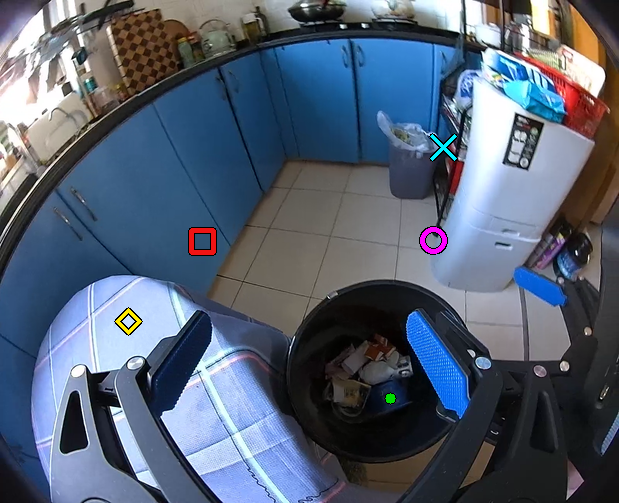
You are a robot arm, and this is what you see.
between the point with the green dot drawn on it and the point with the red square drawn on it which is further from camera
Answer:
The point with the red square drawn on it
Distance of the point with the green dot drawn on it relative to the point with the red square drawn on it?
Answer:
Around 80.8 cm
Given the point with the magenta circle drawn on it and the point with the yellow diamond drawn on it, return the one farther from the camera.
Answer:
The point with the magenta circle drawn on it
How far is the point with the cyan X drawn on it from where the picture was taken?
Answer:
Around 94.2 cm
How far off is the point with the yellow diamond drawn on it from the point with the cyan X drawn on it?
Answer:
Around 126.7 cm
